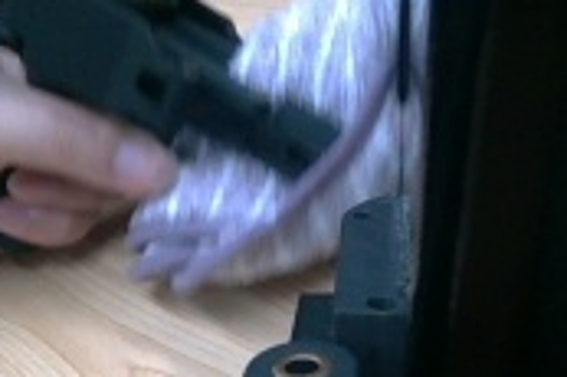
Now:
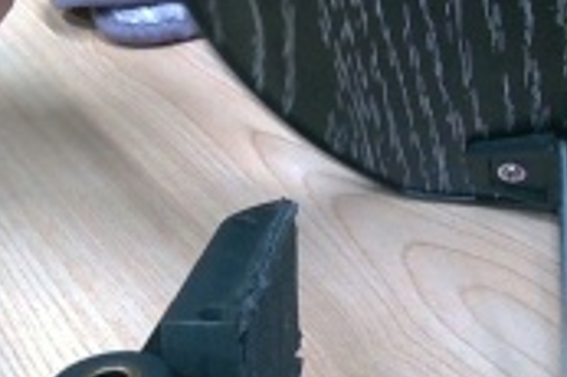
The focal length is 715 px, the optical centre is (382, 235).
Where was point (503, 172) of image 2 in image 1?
out of view
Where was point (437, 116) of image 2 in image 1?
hidden
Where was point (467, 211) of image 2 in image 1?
out of view
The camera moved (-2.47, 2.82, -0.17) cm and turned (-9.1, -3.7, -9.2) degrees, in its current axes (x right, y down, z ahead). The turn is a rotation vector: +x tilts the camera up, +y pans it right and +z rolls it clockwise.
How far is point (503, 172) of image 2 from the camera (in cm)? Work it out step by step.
Same point in image 1: out of view, so can't triangulate
Estimated depth ≈ 17.9 cm
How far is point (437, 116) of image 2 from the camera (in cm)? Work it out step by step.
Same point in image 1: hidden, so can't triangulate
Estimated depth ≈ 17.3 cm
